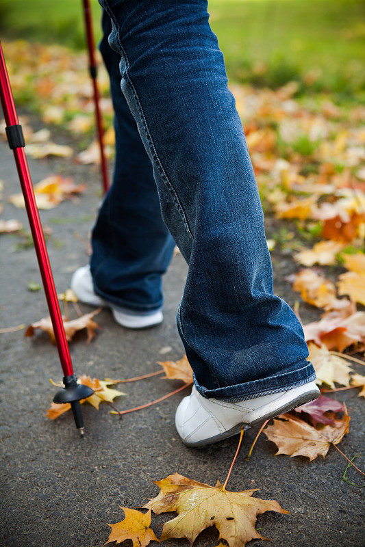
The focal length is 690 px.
the jeans cuff at pixel [261, 385] observed depth:
974 mm.
the leaf stem at pixel [153, 401] overall length:
146 mm.
measured distance the white sneaker at pixel [233, 416] to the leaf stem at pixel [153, 401]:
213 mm.
